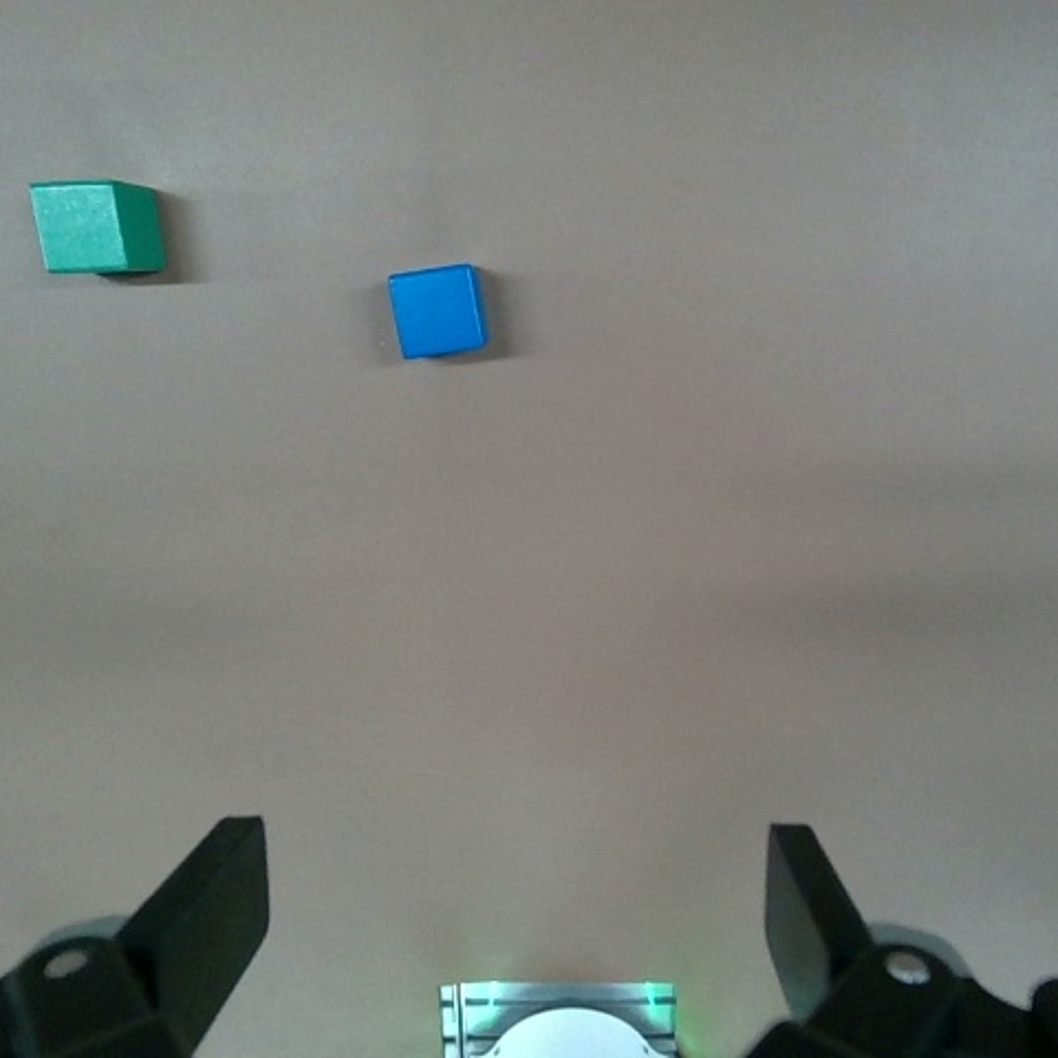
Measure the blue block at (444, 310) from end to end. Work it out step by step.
Actual span ≈ 5.3 cm
Opposite edges: (394, 319), (481, 304)
Span in the image = √((481 − 394)² + (319 − 304)²) = 88 px
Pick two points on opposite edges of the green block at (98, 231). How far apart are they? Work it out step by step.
Actual span ≈ 5.0 cm
Opposite edges: (98, 181), (98, 272)
Span in the image = 272 − 181 = 91 px
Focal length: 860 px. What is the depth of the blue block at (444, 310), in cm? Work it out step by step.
Depth = focal length × actual span ÷ span in the image = 860 × 5.3 ÷ 88 = 51.8 cm
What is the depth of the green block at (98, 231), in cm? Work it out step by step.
Depth = focal length × actual span ÷ span in the image = 860 × 5.0 ÷ 91 = 47.3 cm
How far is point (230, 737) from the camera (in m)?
0.637
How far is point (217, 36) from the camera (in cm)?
50.6
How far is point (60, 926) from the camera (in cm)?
68.2
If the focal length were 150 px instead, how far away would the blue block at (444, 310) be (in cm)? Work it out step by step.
Depth = focal length × actual span ÷ span in the image = 150 × 5.3 ÷ 88 = 9.0 cm
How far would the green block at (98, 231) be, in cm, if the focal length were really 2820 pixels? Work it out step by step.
Depth = focal length × actual span ÷ span in the image = 2820 × 5.0 ÷ 91 = 154.9 cm
